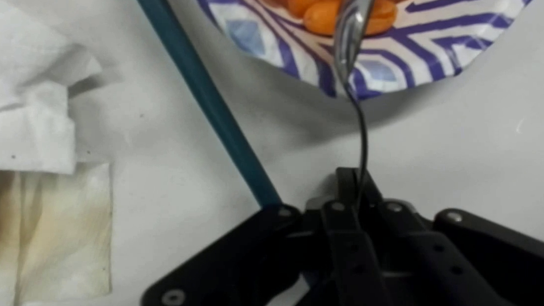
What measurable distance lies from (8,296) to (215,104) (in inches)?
4.38

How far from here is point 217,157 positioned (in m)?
0.15

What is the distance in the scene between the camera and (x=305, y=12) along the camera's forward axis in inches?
5.52

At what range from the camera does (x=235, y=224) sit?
16.4 cm

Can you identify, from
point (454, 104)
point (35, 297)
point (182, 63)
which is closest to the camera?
point (182, 63)

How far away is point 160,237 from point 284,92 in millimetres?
82

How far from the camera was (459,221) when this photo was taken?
11.5 cm

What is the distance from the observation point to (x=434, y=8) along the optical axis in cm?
14.8

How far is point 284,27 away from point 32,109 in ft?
0.28

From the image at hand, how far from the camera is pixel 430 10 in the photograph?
0.15 metres

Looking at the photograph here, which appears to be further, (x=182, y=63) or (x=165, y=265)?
(x=165, y=265)

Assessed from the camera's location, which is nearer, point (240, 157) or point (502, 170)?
point (240, 157)

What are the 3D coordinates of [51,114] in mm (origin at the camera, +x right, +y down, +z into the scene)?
(-71, -12, 119)

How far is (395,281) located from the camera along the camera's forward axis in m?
0.09

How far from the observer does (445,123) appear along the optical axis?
18.3 cm

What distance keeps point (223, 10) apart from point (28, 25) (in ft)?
0.19

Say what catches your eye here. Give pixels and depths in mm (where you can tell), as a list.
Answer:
- patterned dish (400, 67): 130 mm
- silver spoon (348, 46)

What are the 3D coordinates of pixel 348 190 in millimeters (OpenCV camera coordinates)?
(31, 15, 144)
